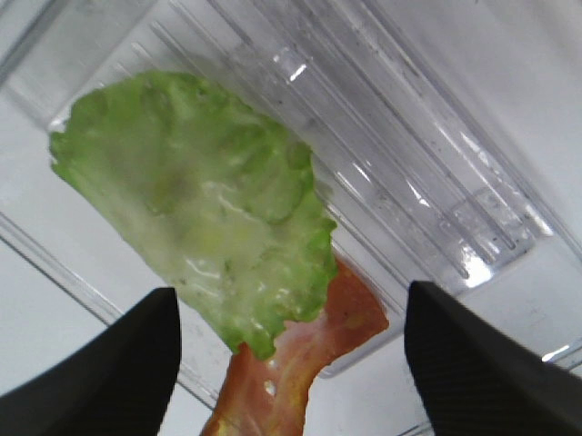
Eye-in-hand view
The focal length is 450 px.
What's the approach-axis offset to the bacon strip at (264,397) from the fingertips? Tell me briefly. The approach depth from the fingertips to the bacon strip at (264,397) is about 1.6 inches.
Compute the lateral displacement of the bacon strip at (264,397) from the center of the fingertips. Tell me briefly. Laterally, the bacon strip at (264,397) lies away from the gripper tips by 0.4 inches left.
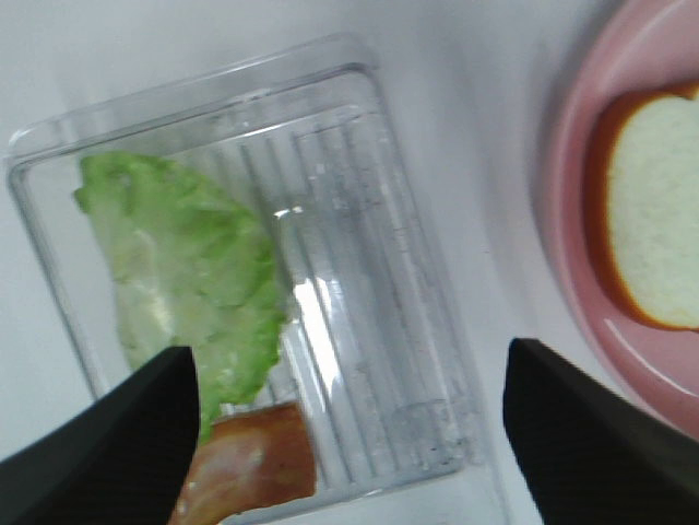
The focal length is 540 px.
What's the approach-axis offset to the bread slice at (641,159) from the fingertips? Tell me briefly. The approach depth from the fingertips to the bread slice at (641,159) is about 3.9 inches.
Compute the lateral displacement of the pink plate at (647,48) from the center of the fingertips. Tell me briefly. Laterally, the pink plate at (647,48) lies away from the gripper tips by 4.7 inches right.
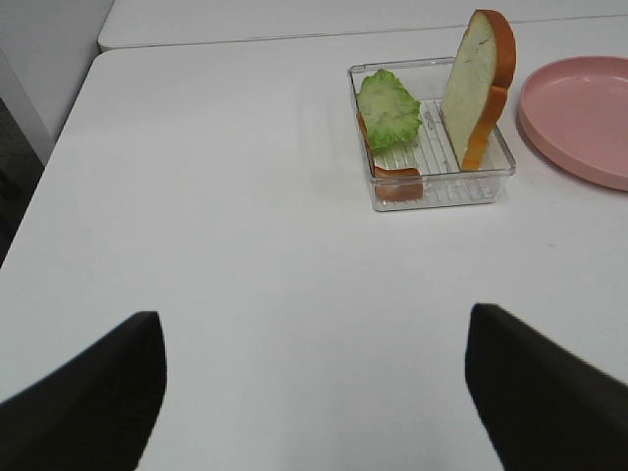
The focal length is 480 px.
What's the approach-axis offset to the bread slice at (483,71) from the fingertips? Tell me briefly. The approach depth from the fingertips to the bread slice at (483,71) is about 14.3 inches.
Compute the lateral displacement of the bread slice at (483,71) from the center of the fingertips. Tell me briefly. Laterally, the bread slice at (483,71) lies away from the gripper tips by 6.4 inches right.
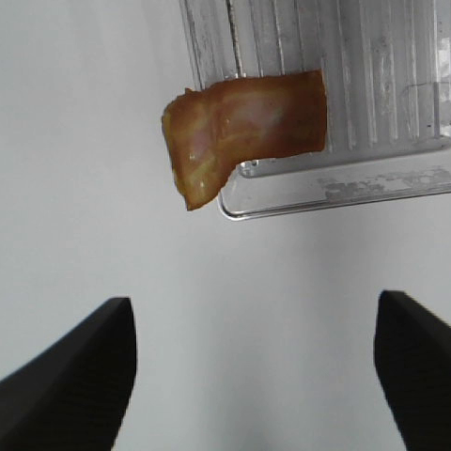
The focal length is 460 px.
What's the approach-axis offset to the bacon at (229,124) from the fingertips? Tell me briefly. The approach depth from the fingertips to the bacon at (229,124) is about 5.2 inches.
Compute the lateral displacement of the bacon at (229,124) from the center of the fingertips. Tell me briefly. Laterally, the bacon at (229,124) lies away from the gripper tips by 0.4 inches left.
